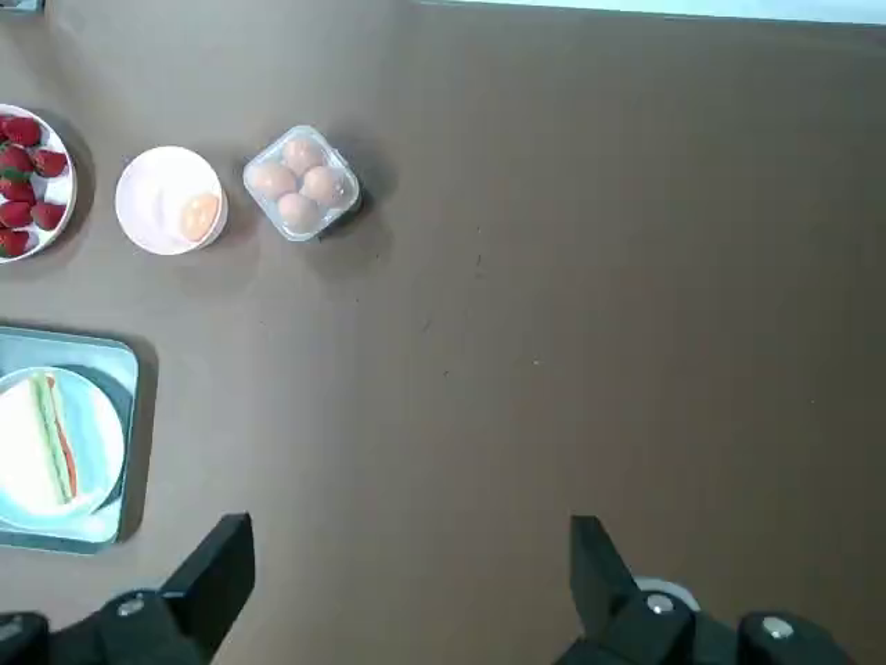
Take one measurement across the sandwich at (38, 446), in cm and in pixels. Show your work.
Actual span ≈ 16.1 cm
Edges: (38, 373), (38, 511)
Span in the image = 511 - 373 = 138 px
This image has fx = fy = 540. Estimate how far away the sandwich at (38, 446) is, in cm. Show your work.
Distance = focal length * actual span / span in the image = 540 * 16.1 / 138 = 63.0 cm
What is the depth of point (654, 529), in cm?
61.3
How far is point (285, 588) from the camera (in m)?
0.62
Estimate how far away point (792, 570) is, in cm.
60.9
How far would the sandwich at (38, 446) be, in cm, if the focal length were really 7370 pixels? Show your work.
Distance = focal length * actual span / span in the image = 7370 * 16.1 / 138 = 859.8 cm
